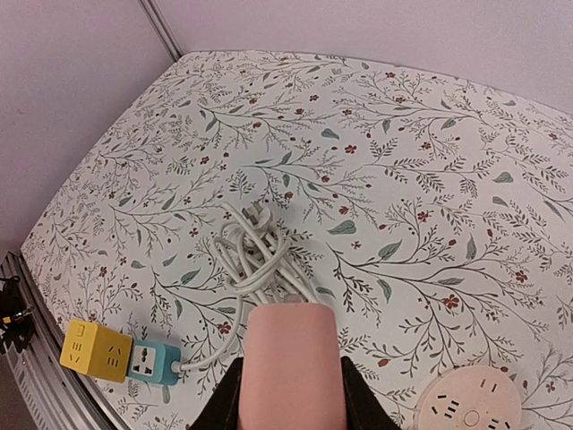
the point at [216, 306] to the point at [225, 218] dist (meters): 0.124
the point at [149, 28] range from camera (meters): 0.693
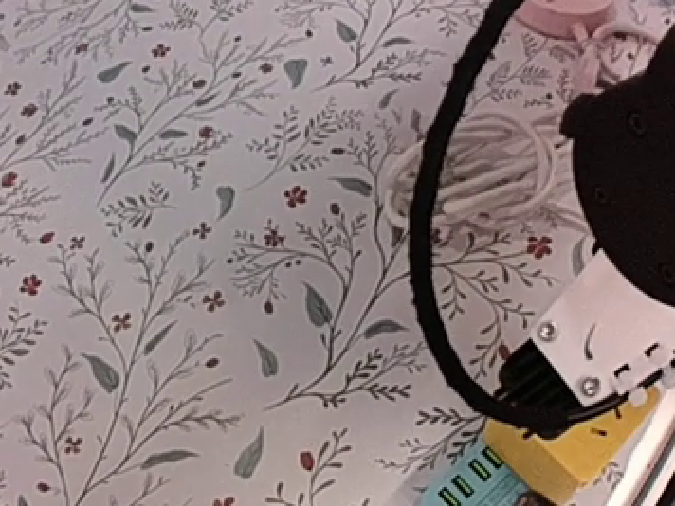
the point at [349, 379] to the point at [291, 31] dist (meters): 0.306
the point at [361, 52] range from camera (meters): 0.511
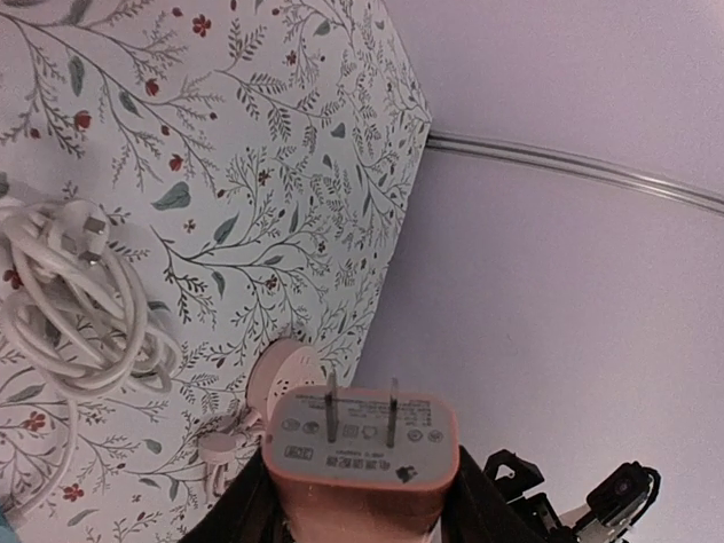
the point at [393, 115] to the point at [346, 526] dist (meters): 0.540
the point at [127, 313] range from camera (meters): 0.192
